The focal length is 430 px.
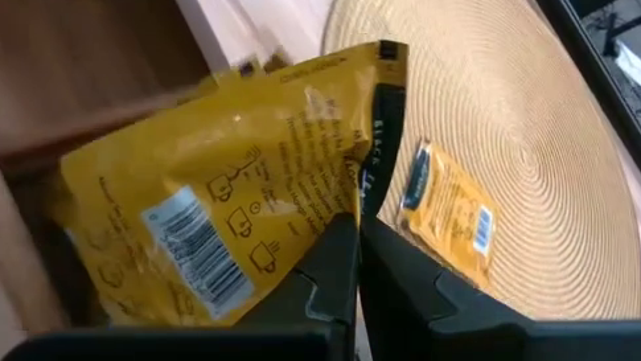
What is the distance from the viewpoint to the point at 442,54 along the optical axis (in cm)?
30.2

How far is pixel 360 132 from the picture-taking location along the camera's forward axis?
0.348 ft

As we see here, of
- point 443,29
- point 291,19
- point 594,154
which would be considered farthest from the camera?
point 594,154

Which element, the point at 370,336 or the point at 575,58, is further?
the point at 575,58

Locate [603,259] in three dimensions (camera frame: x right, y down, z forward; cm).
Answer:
(23.0, 6.4, 34.8)

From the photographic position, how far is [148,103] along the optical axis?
168 mm

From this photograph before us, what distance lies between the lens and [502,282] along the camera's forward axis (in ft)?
0.866

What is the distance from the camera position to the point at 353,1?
0.263 meters

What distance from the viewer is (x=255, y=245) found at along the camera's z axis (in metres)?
0.111

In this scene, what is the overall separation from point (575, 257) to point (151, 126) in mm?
327

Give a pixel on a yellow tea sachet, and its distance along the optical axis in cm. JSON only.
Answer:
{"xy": [220, 214], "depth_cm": 10.9}

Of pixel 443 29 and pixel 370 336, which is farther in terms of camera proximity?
pixel 443 29

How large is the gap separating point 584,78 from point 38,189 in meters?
0.493

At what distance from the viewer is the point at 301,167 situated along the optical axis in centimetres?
10.8

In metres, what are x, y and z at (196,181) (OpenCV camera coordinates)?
(-0.031, 0.000, 0.107)

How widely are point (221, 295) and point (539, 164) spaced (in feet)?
0.990

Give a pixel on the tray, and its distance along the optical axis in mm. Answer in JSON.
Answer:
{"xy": [48, 74], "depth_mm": 152}

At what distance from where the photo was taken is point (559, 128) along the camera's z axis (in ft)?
1.230

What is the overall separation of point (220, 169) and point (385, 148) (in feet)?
0.138
